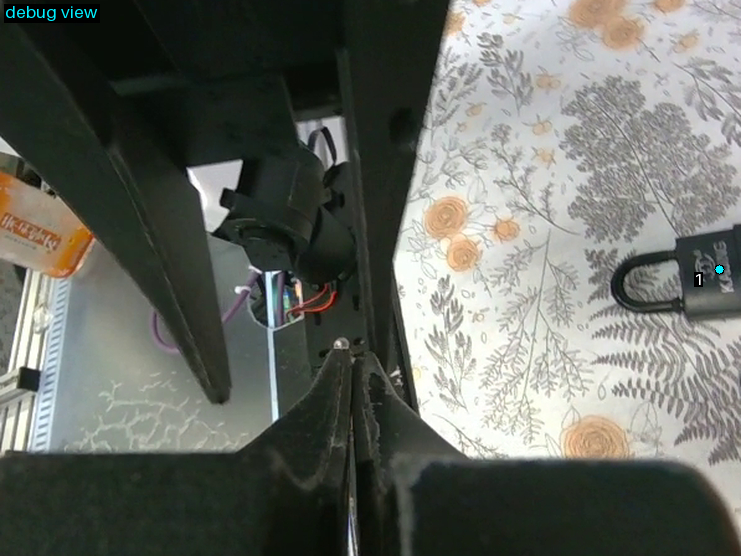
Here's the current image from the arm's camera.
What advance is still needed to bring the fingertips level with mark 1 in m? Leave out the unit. 0.130
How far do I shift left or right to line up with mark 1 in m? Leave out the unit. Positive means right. 0.213
